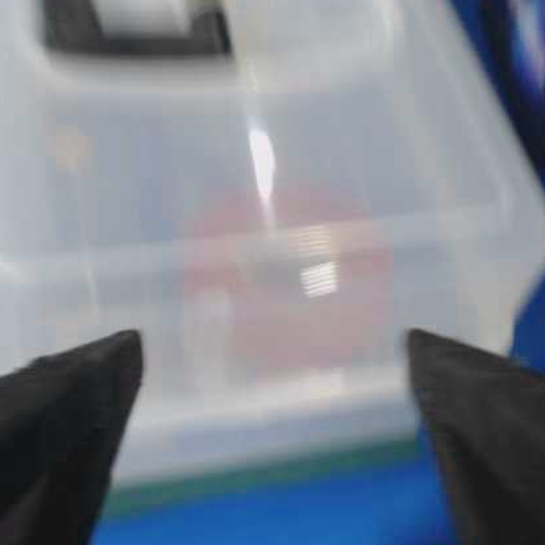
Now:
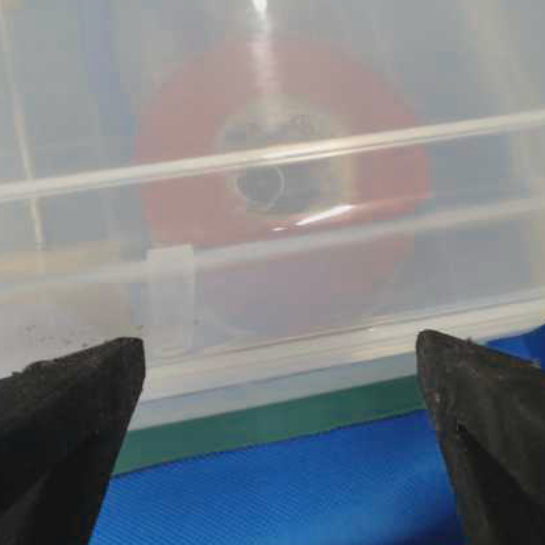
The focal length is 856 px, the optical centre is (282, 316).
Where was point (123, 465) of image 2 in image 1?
[160, 504]
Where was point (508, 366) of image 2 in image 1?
on the gripper
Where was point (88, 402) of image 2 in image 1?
on the gripper
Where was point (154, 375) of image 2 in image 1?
[191, 423]
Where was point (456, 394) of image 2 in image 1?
on the gripper
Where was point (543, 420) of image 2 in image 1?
on the gripper
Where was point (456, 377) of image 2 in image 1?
on the gripper
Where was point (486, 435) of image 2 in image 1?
on the gripper
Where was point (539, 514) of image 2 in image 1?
on the gripper
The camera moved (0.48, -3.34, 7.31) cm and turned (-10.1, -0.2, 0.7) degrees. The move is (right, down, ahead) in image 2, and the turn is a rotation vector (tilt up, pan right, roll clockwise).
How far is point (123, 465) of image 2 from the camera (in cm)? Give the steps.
Match in image 1: (160, 504)
Lens distortion: small
With the camera's turn undone = (160, 504) rotated by (10.1, 0.2, -0.7) degrees = (167, 352)
Parallax in y = 352 - 465 = -113 px
Pixels from centre = 352 - 316 = 36 px
Depth = (focal length · move down - pixels from centre · move ahead) / parallax = (856 · (-3.34) - 36 · 7.31) / (-113) = (-2859.04 - 263.16) / (-113) = -3122.2 / (-113) = 27.6 cm
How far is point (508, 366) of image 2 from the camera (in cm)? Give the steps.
Match in image 1: it moves with the camera, so can't triangulate
Depth by eye ≈ 12.6 cm
